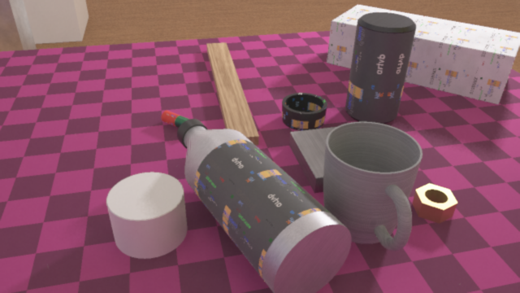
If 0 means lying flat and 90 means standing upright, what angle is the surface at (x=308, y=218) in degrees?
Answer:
0
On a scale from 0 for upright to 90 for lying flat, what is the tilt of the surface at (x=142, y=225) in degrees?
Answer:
0
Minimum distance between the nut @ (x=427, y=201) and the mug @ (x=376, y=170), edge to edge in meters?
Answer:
0.021
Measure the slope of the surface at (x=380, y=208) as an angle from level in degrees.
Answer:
86
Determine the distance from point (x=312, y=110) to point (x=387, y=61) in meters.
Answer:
0.114
